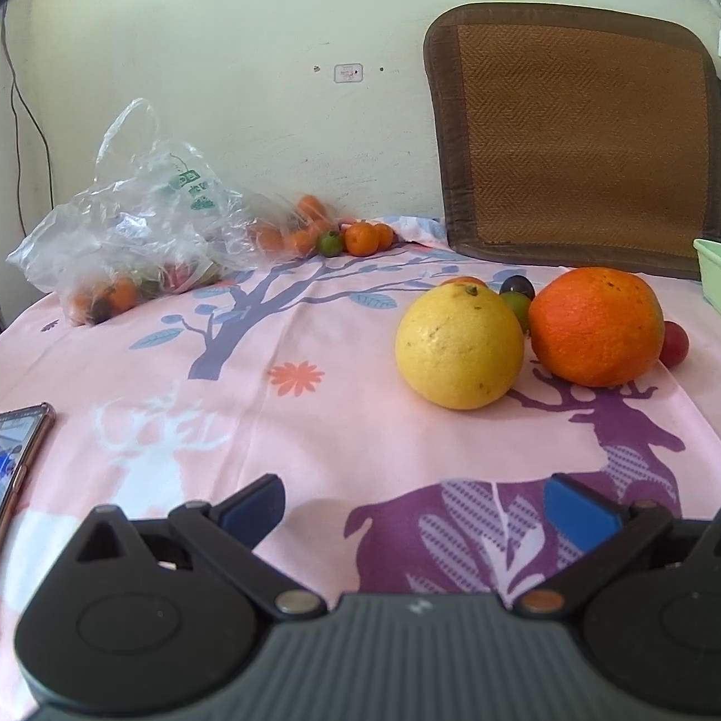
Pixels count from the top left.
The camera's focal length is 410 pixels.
Prompt: If the wrist camera were rolled a half turn about its viewing axis before the shot, which side of the yellow lemon would the red cherry tomato at x=676, y=344 appear on, left or right?
Response: Left

Prompt: If the yellow lemon is to end up where the big orange at x=596, y=322 is now, must it go left or right in the camera view?
Response: Right

Prompt: Suppose a toy car drives from the big orange at x=596, y=322 straight to the photo's left side. Does it have to cross the middle of the photo?
Response: Yes

